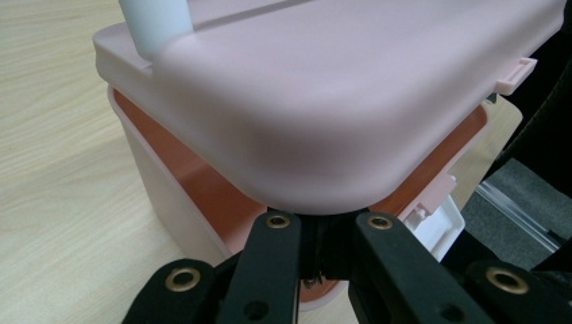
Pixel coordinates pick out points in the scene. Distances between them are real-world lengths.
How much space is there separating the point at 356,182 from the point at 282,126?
0.083ft

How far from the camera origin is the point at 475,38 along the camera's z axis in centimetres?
10.6

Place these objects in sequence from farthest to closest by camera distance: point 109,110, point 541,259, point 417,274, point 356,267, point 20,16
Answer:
point 541,259
point 20,16
point 109,110
point 356,267
point 417,274

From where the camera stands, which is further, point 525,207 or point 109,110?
point 525,207

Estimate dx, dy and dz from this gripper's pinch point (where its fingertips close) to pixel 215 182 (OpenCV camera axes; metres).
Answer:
(-0.075, 0.014, 0.160)

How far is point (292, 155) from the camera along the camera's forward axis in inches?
2.95

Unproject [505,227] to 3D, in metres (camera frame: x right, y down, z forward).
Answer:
(0.833, 0.250, 1.093)

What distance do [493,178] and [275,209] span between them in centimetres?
140.8

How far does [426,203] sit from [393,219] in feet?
0.288

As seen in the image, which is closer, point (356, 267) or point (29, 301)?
point (356, 267)

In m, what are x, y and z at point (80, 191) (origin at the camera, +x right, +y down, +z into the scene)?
(-0.171, 0.025, 0.242)

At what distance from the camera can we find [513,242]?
3.480 feet

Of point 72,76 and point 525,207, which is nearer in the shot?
point 72,76

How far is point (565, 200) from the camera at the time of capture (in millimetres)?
1201

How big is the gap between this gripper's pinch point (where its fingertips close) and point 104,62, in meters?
0.104

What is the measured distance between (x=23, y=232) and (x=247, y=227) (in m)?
0.167

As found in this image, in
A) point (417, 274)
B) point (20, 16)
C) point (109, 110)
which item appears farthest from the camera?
point (20, 16)

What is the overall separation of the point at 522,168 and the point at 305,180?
62.23 inches

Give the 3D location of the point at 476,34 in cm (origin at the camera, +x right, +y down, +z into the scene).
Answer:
(7.3, -4.8, 11.0)

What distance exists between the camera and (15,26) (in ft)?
1.101

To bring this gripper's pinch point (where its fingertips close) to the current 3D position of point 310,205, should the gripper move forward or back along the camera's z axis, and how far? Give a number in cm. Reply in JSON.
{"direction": "back", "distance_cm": 3.3}

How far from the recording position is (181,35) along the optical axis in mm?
92

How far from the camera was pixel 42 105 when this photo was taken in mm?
282

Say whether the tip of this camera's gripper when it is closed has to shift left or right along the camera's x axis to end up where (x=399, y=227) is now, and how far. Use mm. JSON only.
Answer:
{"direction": "right", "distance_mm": 18}

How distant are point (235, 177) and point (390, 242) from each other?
4.6 centimetres

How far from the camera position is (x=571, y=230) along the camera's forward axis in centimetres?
111.7

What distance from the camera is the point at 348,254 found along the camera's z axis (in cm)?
8.2
